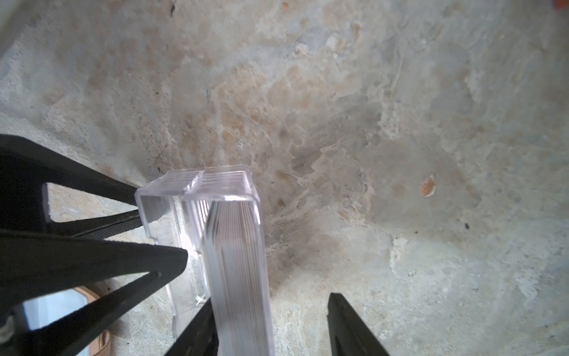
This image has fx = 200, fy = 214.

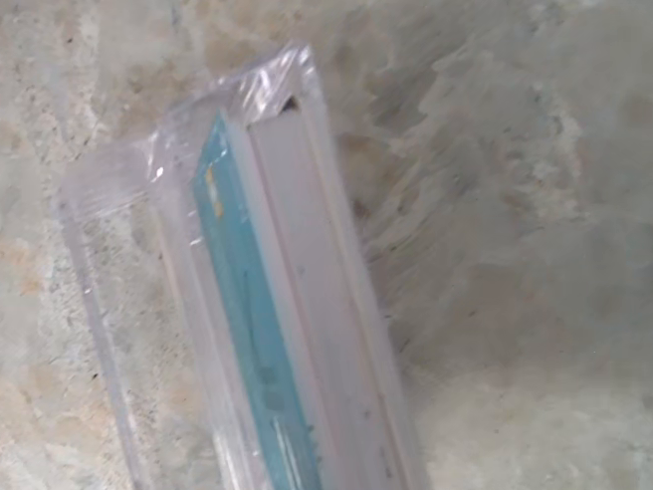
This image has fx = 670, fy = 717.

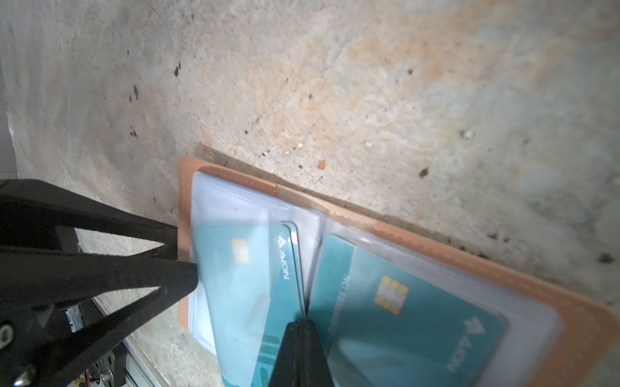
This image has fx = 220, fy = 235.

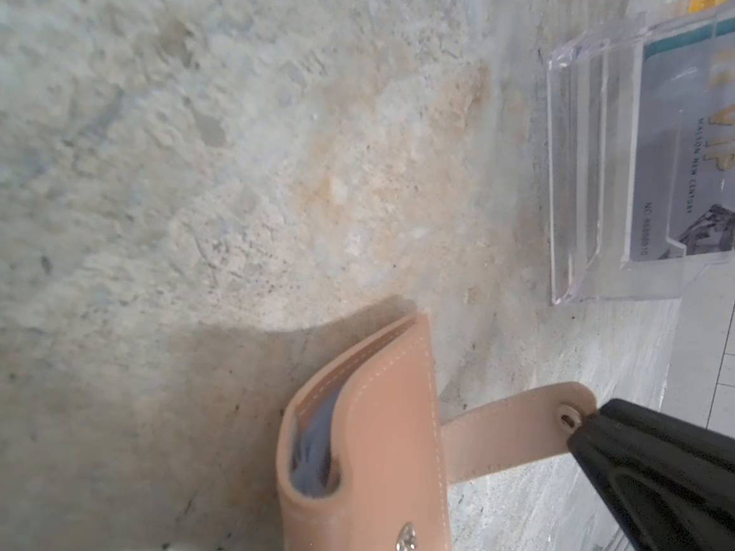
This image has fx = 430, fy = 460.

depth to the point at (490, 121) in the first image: 104 millimetres
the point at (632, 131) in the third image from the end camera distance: 202 millimetres
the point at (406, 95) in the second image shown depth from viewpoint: 206 millimetres
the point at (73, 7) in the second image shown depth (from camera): 213 millimetres
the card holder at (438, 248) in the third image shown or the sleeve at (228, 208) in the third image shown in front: the card holder
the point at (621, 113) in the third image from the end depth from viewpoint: 203 millimetres
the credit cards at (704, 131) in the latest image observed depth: 211 millimetres
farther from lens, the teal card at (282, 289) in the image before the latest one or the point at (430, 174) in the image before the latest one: the teal card at (282, 289) in the image before the latest one
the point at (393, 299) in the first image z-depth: 138 millimetres
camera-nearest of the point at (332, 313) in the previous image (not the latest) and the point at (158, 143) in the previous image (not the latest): the point at (332, 313) in the previous image (not the latest)
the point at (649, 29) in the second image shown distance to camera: 204 millimetres
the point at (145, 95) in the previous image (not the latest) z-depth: 141 millimetres
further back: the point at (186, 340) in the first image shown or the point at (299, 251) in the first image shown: the point at (299, 251) in the first image shown
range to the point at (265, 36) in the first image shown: 112 millimetres
